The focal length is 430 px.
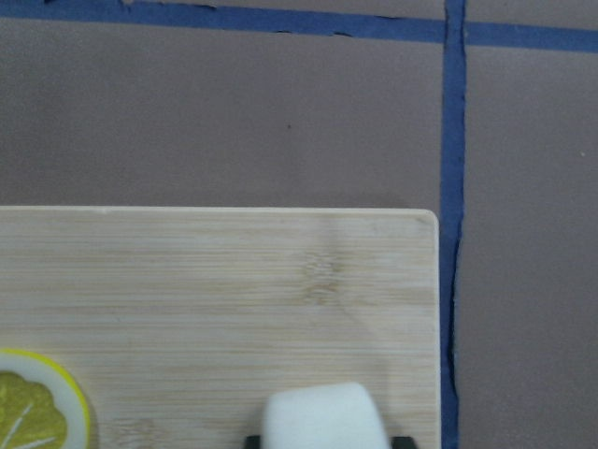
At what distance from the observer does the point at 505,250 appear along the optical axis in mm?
177

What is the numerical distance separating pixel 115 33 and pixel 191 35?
0.030m

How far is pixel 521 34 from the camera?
18.3 cm

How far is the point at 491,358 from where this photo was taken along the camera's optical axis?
173 mm

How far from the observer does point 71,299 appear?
151mm

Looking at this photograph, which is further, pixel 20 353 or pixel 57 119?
pixel 57 119

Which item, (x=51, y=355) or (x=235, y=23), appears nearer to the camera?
(x=51, y=355)

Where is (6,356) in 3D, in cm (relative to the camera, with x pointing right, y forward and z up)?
(-9.8, 14.5, -4.4)

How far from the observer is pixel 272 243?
157 mm

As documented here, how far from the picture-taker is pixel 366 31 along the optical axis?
17.9cm

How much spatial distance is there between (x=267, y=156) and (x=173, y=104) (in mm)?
43

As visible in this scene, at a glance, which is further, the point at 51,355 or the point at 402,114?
the point at 402,114

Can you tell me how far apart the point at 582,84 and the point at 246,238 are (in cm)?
15.6

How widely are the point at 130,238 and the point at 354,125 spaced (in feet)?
0.316

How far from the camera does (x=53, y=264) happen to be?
15.2 centimetres

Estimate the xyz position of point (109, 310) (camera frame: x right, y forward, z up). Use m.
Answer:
(-0.066, 0.152, -0.029)

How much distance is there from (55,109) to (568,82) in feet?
0.690

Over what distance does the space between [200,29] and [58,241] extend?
9.8 centimetres

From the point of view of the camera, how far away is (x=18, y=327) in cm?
14.9

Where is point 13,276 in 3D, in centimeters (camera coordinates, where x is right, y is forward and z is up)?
(-9.9, 15.0, -1.7)

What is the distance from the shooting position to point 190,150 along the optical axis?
0.172 metres
